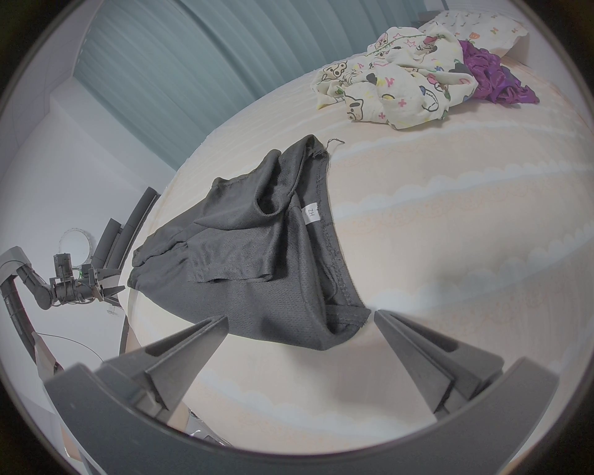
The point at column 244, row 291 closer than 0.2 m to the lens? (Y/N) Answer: Y
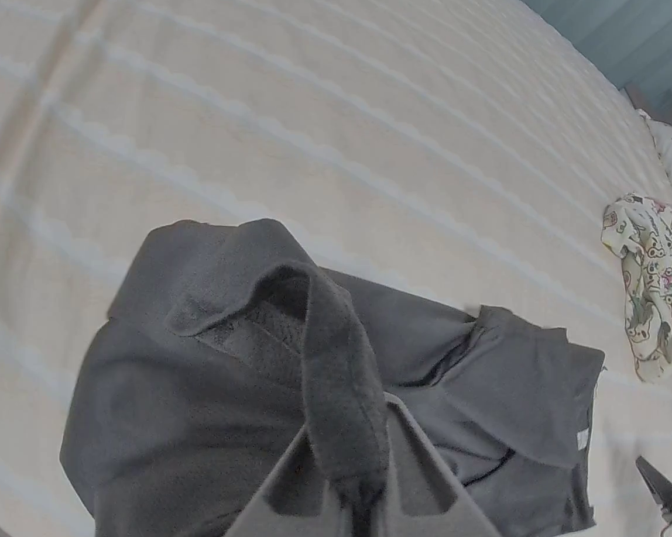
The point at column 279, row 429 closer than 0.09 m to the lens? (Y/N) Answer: N
